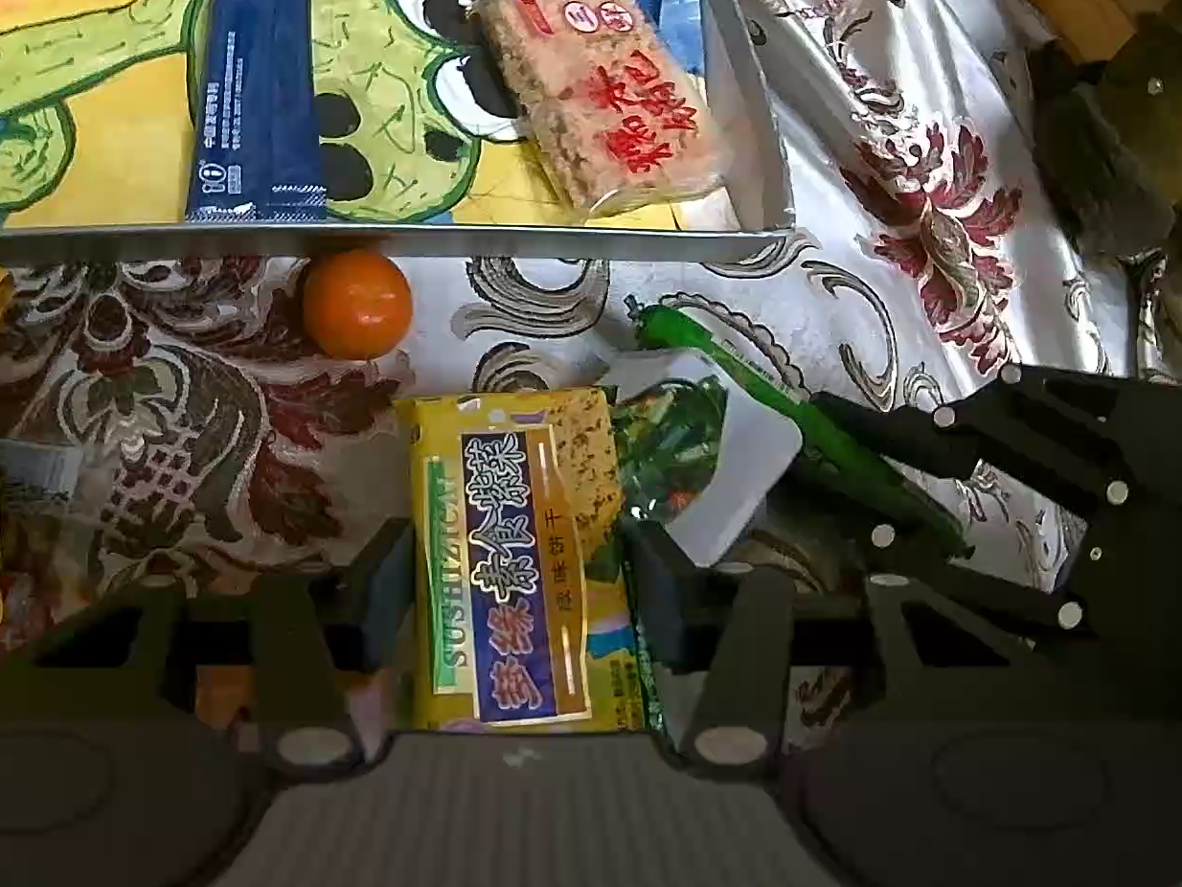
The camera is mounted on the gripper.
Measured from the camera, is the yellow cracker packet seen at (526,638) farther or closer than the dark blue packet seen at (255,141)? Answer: closer
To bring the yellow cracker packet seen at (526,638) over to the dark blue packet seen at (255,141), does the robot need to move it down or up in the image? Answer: up
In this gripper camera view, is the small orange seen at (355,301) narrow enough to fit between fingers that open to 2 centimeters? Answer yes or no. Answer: no
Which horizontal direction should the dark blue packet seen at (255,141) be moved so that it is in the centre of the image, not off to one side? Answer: right
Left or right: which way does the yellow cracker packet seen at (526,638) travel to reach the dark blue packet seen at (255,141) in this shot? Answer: left
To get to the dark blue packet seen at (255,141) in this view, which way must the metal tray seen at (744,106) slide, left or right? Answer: left
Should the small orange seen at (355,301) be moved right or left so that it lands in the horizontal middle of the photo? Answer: right
